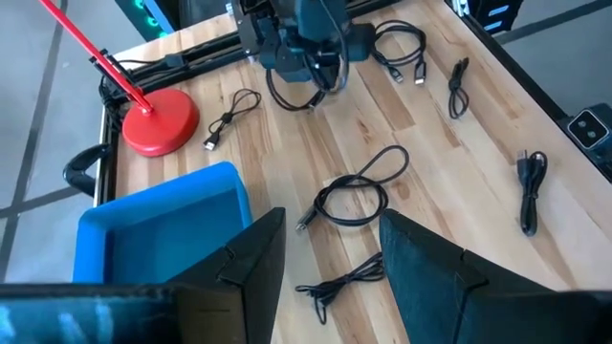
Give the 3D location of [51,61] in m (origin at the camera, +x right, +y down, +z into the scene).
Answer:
(-2.222, -0.983, 2.647)

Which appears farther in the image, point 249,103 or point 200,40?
point 200,40

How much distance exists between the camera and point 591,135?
414 millimetres

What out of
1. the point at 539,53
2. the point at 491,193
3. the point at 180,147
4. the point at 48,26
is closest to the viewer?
the point at 491,193

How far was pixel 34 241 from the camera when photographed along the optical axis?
1.72 m

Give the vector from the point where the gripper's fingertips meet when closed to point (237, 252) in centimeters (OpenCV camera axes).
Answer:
(-2.7, -0.1, -3.7)

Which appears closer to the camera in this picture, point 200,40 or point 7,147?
point 200,40

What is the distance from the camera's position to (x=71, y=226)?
1.72 meters

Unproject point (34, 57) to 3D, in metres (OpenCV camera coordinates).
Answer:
(-2.421, -1.042, 2.715)

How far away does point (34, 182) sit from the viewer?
6.416 ft

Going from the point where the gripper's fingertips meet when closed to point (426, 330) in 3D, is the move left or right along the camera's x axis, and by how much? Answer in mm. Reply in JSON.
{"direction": "right", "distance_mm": 19}

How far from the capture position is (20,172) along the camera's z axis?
6.655ft

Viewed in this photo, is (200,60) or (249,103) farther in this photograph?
(200,60)

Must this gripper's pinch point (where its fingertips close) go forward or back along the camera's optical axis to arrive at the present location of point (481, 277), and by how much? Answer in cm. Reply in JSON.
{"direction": "back", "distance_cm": 4.8}

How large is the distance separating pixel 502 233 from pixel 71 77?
10.242ft

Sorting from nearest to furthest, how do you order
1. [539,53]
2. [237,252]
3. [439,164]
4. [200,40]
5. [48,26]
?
[237,252]
[439,164]
[200,40]
[539,53]
[48,26]

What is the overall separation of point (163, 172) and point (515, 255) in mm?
573

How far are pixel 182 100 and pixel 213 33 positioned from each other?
0.769ft

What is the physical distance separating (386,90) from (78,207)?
6.356 feet

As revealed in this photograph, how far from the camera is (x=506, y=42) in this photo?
169.6 cm

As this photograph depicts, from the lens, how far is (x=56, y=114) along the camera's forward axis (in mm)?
2270

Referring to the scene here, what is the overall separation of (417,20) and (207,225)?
577mm

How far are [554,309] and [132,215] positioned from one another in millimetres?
568

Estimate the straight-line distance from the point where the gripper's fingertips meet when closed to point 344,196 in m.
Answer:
0.37

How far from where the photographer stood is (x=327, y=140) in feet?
1.75

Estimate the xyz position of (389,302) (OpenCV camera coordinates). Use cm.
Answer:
(10.4, 16.3, 39.4)

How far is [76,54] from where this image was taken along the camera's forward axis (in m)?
2.64
